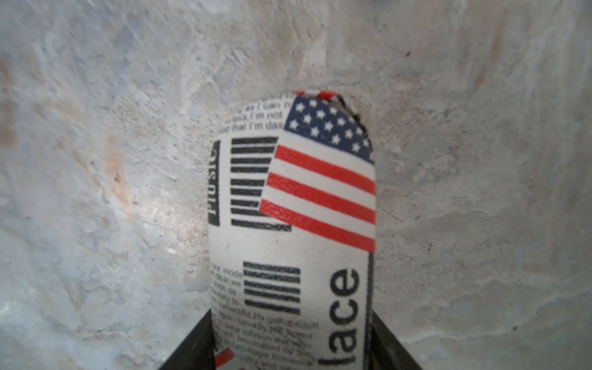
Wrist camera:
What distance separates the point at (436, 133) from the point at (516, 13) in centimeters?
Answer: Approximately 5.3 cm.
The point at (436, 133) is how far from the camera in centimeters?
Answer: The point at (436, 133) sits about 9.3 cm away.
So how far away from us is the point at (516, 13) in this picture in centimeters?
Answer: Maybe 8.6 cm.
